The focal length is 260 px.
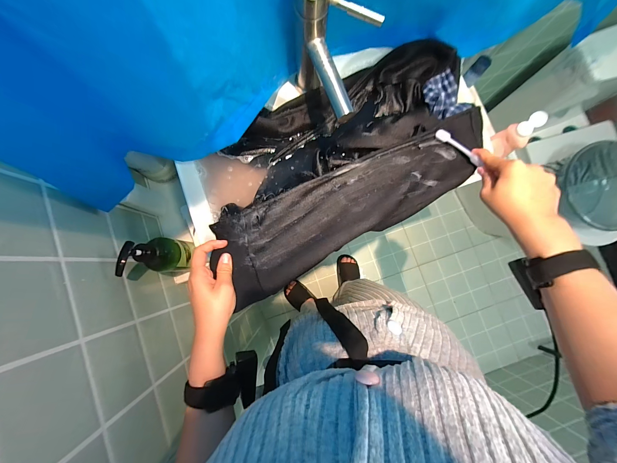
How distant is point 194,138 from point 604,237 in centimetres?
149.4

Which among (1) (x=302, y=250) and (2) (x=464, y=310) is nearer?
(1) (x=302, y=250)

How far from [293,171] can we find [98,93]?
0.974ft

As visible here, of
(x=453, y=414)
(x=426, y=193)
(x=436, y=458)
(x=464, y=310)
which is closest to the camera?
(x=436, y=458)

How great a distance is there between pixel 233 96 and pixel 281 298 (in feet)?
3.57

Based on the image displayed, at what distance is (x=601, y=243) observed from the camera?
105.1 centimetres

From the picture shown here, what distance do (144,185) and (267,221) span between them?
0.36 metres

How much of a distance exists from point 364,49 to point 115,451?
27.65 inches

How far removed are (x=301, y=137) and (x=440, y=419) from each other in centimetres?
46.1

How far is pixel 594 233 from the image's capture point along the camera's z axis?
1.06m

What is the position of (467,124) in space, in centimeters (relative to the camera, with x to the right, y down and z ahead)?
(26.6, -17.8, 43.6)

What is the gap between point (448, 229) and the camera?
53.69 inches

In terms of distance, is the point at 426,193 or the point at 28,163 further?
the point at 426,193

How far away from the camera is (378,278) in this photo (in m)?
1.35

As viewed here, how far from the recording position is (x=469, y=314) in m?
1.32

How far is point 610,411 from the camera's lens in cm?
23.9

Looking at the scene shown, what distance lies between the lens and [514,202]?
0.34 meters

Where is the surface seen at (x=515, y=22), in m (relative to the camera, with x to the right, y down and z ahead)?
(0.372, -0.376, 0.469)

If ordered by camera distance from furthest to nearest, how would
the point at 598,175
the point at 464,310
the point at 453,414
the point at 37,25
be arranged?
1. the point at 464,310
2. the point at 598,175
3. the point at 37,25
4. the point at 453,414

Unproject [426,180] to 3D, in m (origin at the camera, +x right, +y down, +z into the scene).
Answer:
(0.205, -0.089, 0.452)

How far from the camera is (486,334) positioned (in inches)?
51.31

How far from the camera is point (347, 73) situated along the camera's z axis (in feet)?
1.65

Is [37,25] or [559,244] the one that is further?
[559,244]
